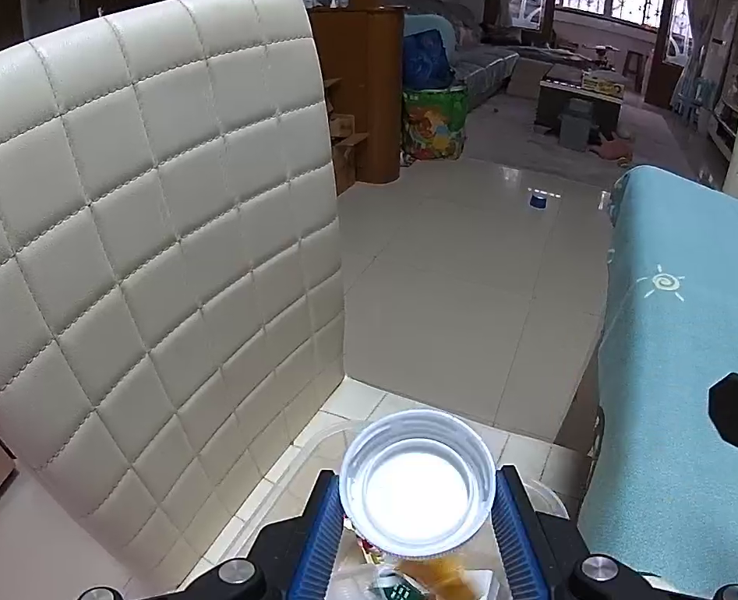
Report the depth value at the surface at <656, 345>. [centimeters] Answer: 26.3 centimeters.
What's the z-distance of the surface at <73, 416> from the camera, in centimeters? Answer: 27.3 centimeters.
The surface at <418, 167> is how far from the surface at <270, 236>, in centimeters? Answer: 211.8 centimeters.
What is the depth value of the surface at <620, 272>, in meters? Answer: 0.383 meters.
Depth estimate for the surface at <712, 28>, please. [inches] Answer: 140.8 inches.
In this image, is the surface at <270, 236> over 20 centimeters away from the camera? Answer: Yes.
